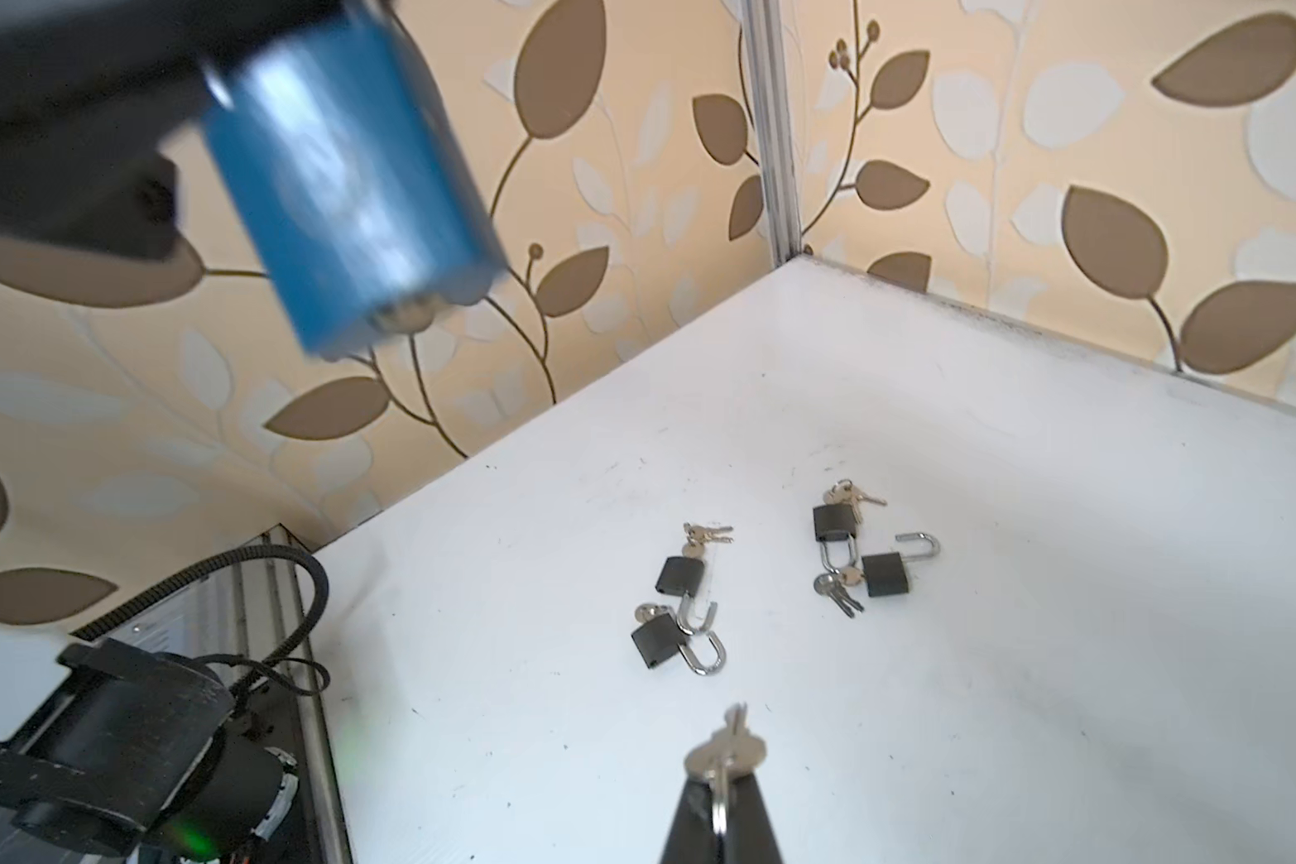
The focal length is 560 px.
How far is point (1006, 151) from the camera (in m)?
0.542
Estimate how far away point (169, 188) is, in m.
0.111
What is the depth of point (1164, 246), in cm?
48.1
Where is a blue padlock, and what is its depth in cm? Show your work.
Location: (348, 172)
Endpoints: (246, 230), (452, 132)
Apparent span = sqrt((452 - 246)^2 + (230 - 132)^2) = 228 px
Actual span: about 2.4 cm
Depth = focal length * actual span / apparent span = 560 * 2.4 / 228 = 5.9 cm
